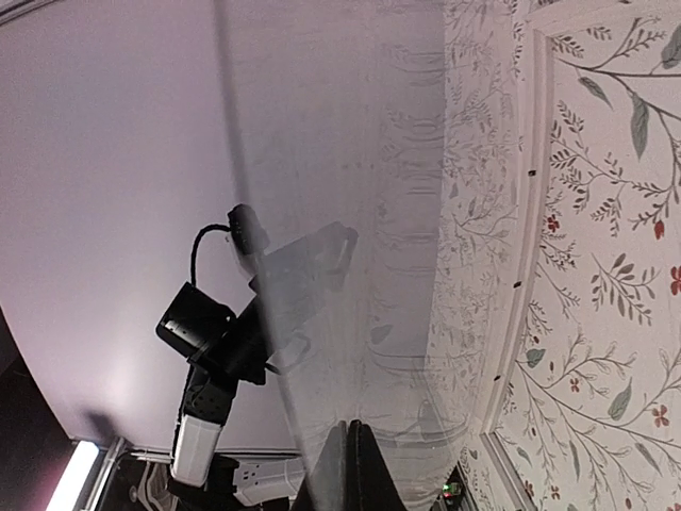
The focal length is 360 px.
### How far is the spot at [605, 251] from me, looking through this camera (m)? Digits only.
0.197

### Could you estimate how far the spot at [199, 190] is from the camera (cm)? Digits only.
53.8

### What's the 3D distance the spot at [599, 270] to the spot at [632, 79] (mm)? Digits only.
127

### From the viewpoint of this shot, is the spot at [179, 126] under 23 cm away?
no

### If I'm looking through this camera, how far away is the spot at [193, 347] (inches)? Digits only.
14.2

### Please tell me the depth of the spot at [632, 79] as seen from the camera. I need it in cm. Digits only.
15.0

